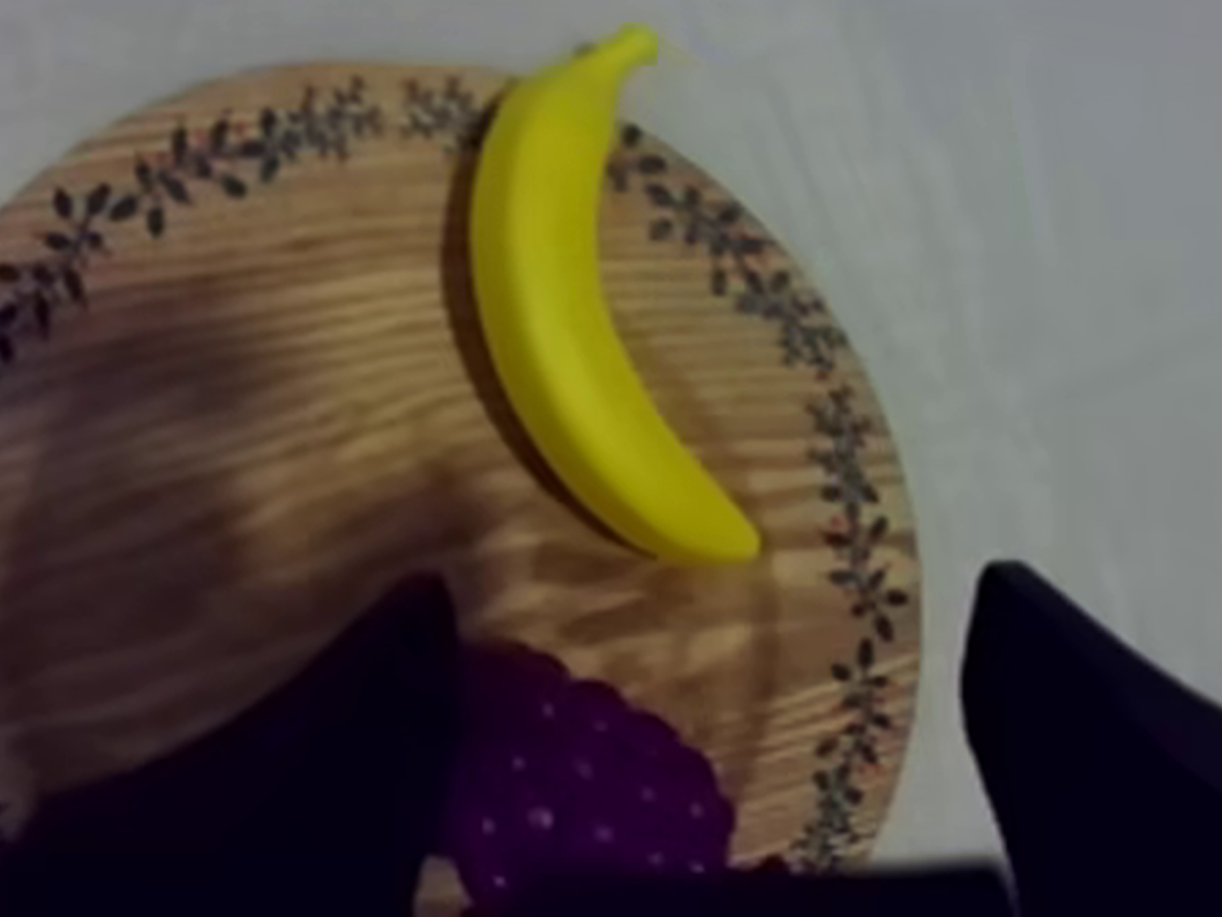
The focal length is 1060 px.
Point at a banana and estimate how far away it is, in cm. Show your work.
Location: (609, 446)
Opposite edges: (545, 70), (644, 548)
Apparent size = √((644 - 545)² + (548 - 70)²) = 488 px
True size ≈ 13.9 cm
Distance from the camera = focal length · true size / apparent size = 1060 · 13.9 / 488 = 30.2 cm
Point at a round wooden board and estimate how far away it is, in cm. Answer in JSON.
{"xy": [195, 438], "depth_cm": 26.2}
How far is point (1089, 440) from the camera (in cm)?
38.2
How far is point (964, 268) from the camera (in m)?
0.37
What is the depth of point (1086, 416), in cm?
38.3
